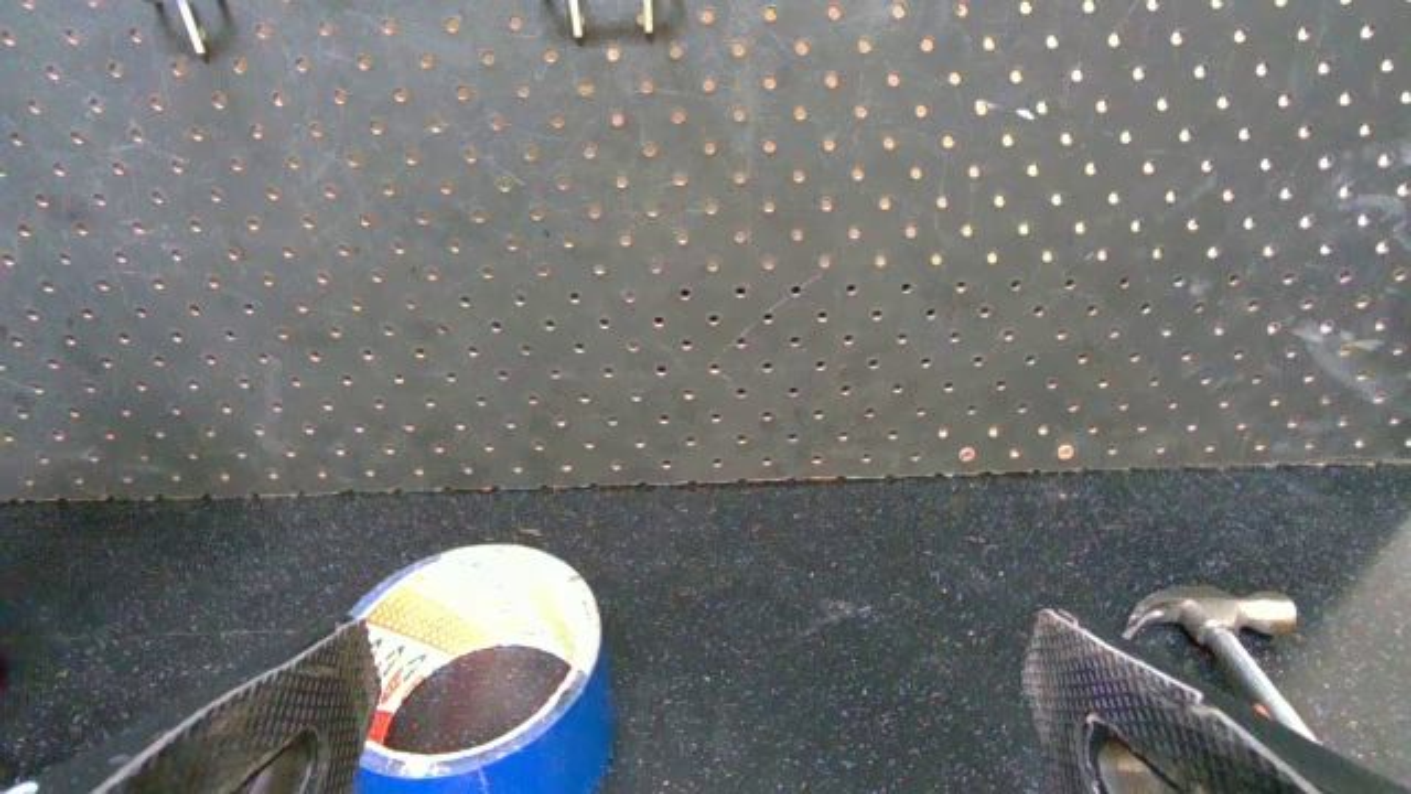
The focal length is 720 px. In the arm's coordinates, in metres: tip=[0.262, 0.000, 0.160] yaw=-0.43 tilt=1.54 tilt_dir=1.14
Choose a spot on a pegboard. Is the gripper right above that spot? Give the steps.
Pegboard: at (728, 263)
Where the gripper would land: below the picture
Gap right in the picture ≈ 0.007 m
Gap up in the picture ≈ 0.251 m
Picture right, in the arm's axes = (cos(yaw), sin(yaw)) = (cos(-0.43), sin(-0.43)) = (0.909, -0.417)
Picture up, in the arm's axes = (-sin(yaw), cos(yaw)) = (0.417, 0.909)
Move = gap right × picture right + gap up × picture up = 0.007 × (0.909, -0.417) + 0.251 × (0.417, 0.909) = (0.111, 0.225) m
Goal = tip + move = (0.262, 0.000) + (0.111, 0.225) = (0.373, 0.225) m
Length of the move = √(0.111² + 0.225²) = 0.251 m
Lined up (within 0.02 m)? 0.251 ≥ 0.02, so no
